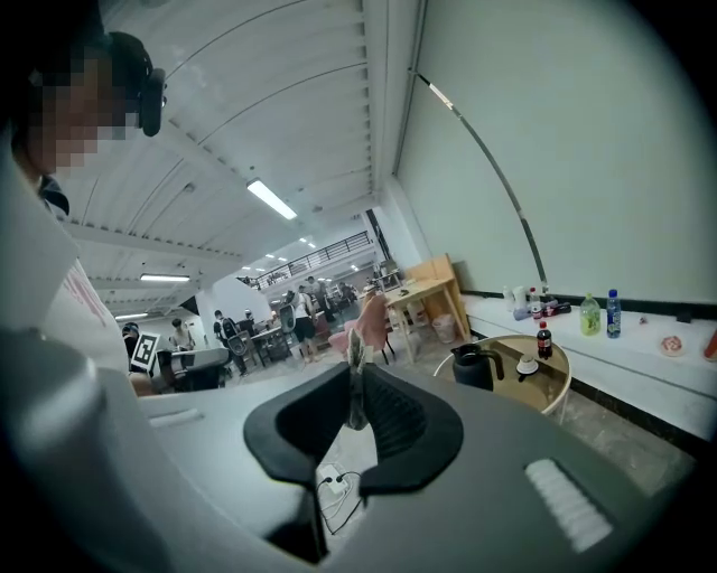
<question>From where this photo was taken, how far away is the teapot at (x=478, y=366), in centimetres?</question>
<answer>about 46.3cm</answer>
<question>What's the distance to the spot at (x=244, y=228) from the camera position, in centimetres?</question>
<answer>about 294.8cm</answer>
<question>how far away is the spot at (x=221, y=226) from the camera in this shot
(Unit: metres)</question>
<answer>about 2.504m</answer>
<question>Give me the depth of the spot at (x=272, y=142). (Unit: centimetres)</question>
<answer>about 153.9cm</answer>
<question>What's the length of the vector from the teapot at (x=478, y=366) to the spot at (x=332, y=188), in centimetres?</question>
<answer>about 337.0cm</answer>
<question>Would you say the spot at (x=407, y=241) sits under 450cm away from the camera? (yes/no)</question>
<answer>yes</answer>
